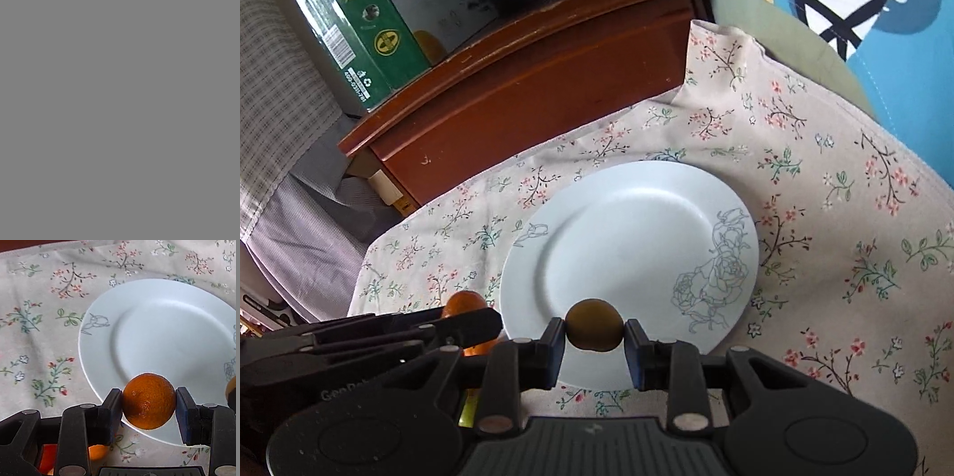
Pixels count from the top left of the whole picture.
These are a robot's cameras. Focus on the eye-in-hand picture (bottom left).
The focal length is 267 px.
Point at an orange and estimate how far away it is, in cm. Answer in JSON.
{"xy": [149, 401], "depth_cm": 13.5}
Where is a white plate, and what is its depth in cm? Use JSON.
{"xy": [175, 334], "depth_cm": 28.7}
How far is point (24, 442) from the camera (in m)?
0.071
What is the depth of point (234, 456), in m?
0.067
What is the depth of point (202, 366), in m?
0.267
